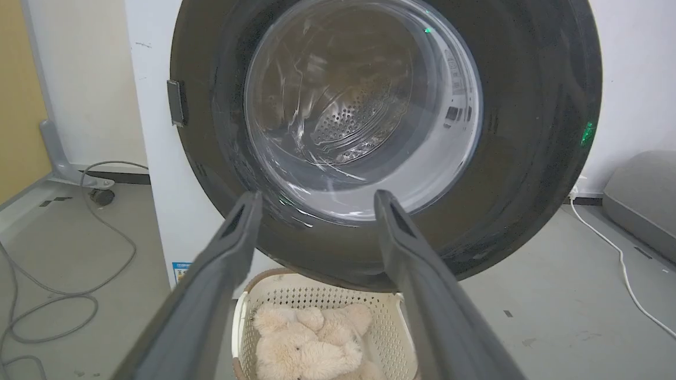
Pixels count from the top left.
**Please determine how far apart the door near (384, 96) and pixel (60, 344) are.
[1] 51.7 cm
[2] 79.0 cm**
[2] 79.0 cm

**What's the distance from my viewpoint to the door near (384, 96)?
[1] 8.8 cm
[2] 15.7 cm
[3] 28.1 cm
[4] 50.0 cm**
[4] 50.0 cm

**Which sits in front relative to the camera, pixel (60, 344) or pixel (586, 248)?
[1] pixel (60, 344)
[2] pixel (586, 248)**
[1] pixel (60, 344)

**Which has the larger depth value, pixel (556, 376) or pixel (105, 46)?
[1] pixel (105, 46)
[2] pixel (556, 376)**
[1] pixel (105, 46)

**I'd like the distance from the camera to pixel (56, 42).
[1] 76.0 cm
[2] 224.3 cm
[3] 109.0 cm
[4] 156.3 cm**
[1] 76.0 cm

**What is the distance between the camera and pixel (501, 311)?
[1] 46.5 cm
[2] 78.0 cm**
[2] 78.0 cm

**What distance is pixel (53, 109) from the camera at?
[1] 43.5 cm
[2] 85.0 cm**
[2] 85.0 cm

